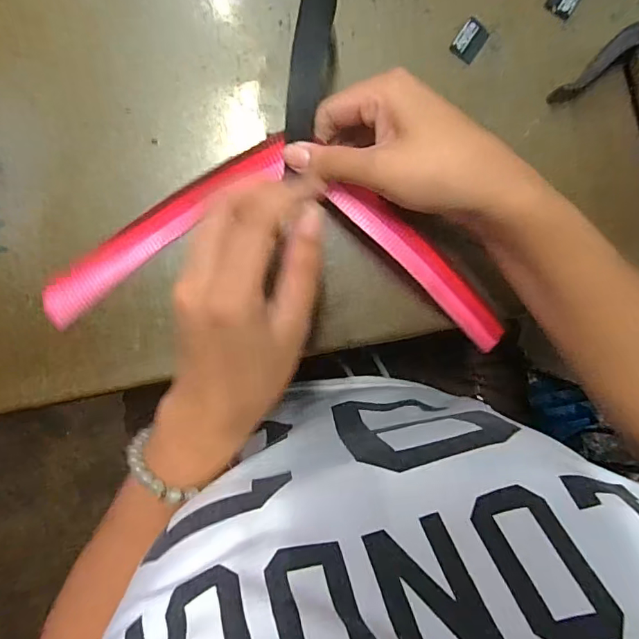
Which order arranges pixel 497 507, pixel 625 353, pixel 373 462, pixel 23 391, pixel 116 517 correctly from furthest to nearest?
pixel 23 391 → pixel 116 517 → pixel 625 353 → pixel 373 462 → pixel 497 507

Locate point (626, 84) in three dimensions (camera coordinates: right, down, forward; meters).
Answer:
(0.214, -0.164, 0.328)

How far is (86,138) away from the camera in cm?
30.4

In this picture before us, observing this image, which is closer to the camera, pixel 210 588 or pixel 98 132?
pixel 210 588

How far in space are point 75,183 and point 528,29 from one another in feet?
1.06

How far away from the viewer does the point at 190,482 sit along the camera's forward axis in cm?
25.1

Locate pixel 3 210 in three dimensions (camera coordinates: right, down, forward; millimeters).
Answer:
(-205, -71, 304)

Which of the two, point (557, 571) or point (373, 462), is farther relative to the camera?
point (373, 462)

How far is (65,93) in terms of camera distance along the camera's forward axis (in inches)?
11.82

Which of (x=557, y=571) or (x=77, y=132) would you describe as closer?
(x=557, y=571)

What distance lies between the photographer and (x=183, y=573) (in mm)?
195

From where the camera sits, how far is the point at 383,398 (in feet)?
1.18

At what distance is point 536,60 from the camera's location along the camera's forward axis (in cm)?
32.7

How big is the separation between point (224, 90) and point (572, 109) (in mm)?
241

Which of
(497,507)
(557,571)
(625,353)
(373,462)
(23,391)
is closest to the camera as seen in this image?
(557,571)

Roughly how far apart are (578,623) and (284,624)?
0.332ft

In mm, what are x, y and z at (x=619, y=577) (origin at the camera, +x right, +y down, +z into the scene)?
(109, 94, 171)

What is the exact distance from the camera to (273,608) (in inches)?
6.78

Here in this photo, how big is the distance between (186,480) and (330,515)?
0.282 feet

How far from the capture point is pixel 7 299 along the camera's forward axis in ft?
1.01

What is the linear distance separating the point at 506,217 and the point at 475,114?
5.10 inches

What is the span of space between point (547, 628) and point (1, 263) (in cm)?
34.9

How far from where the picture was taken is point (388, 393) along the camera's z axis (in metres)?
0.38
